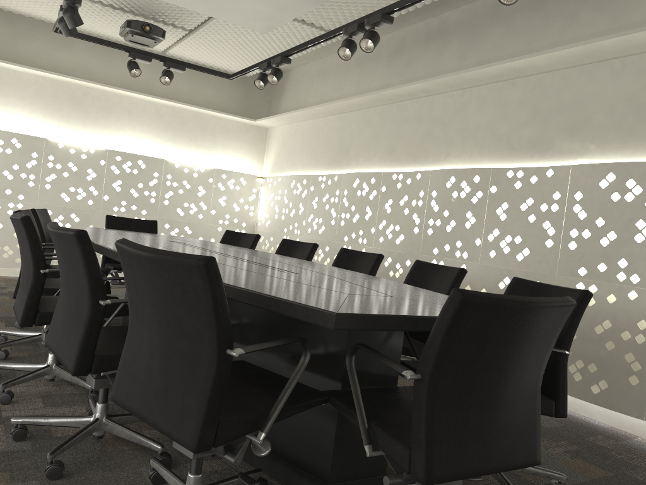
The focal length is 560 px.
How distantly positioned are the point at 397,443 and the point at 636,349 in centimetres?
210

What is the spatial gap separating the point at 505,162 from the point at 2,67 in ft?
15.6

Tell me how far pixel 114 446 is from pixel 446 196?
2.89 m

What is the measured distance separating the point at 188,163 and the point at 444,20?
10.9 ft

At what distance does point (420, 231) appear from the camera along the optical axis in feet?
14.1

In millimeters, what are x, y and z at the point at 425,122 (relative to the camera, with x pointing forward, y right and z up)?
(4489, 822, 964)

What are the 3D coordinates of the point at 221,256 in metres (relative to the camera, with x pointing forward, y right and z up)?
(2.74, -0.50, -0.07)

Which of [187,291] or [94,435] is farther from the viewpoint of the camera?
[94,435]

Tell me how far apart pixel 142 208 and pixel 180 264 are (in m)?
5.12

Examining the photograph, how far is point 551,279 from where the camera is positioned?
3.31m

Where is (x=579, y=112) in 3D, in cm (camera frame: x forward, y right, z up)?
(334, 153, 77)

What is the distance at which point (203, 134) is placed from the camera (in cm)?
651

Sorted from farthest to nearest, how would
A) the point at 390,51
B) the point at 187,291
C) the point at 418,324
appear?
the point at 390,51, the point at 418,324, the point at 187,291

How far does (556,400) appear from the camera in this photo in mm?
1903

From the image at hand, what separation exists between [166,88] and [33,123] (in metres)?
1.42

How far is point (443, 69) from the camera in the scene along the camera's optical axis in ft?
14.3

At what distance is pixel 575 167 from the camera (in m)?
3.25

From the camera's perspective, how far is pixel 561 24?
3505 millimetres

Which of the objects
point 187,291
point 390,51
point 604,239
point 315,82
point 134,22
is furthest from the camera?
point 315,82

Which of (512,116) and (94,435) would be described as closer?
(94,435)

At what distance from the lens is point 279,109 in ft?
22.0

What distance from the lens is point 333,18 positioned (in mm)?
4363
